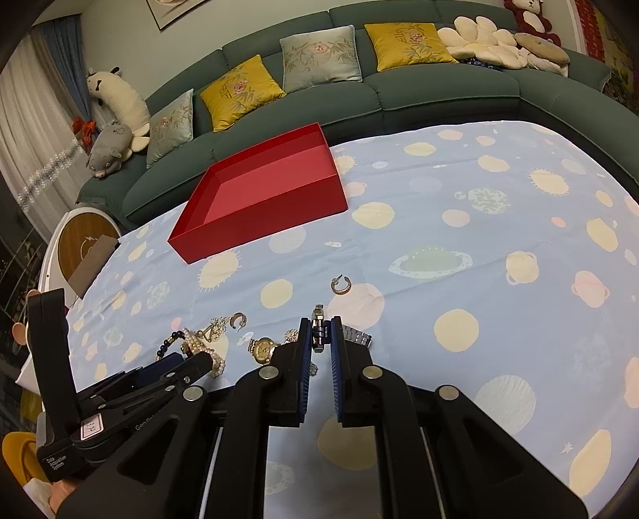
(1) does the green sofa located at (442, 85) exceed 20 inches in distance from the camera
Solution: yes
(2) I need to know: is the silver watch located at (320, 335) over 2.1 inches from the camera?
Solution: yes
(3) What is the Euclidean distance between the silver watch located at (320, 335) and the green sofa located at (442, 85)? Report lengths in inches.
Solution: 40.5 inches
(4) What's the additional depth of the spot at pixel (260, 85) compared with the spot at pixel (276, 255)? Report lengths in inches.
Solution: 30.3 inches
(5) Give me the range from the camera to the spot at pixel (196, 84). Report lengths in inches.
Solution: 46.3 inches
(6) How much farther off is the spot at pixel (329, 63) than the spot at pixel (401, 248)? Report lengths in inches.
Solution: 28.5 inches
